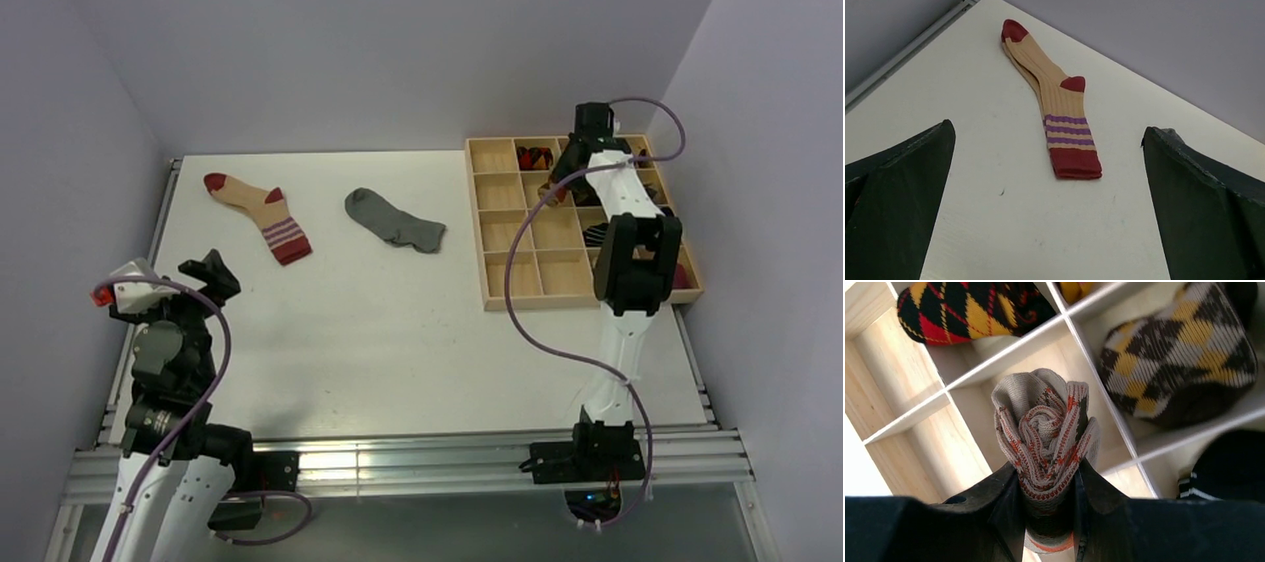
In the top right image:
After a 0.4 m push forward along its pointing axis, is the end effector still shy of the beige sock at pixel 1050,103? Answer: no
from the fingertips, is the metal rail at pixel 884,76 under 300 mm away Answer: no
